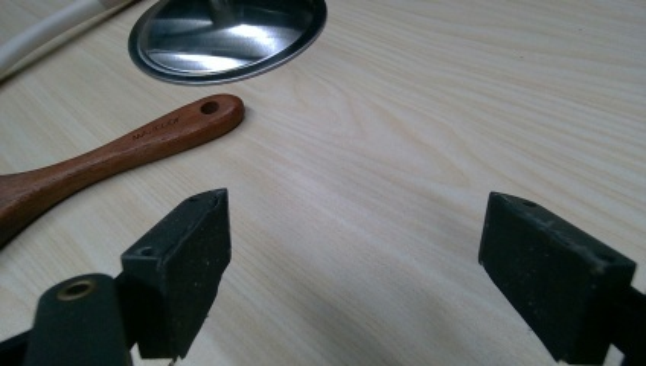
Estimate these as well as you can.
Pixel (465, 32) lies at a distance from the wooden spoon seen at (115, 157) of about 9 inches.
Along the camera's viewing axis, the wooden spoon seen at (115, 157) is 7 inches out.
The real-world distance between pixel (310, 139) and pixel (579, 128) is approximately 5 inches.
A string stretched from pixel (349, 244) to pixel (380, 124) would measure 3 inches.
For pixel (349, 244) versus pixel (310, 139), the deeper object is pixel (310, 139).
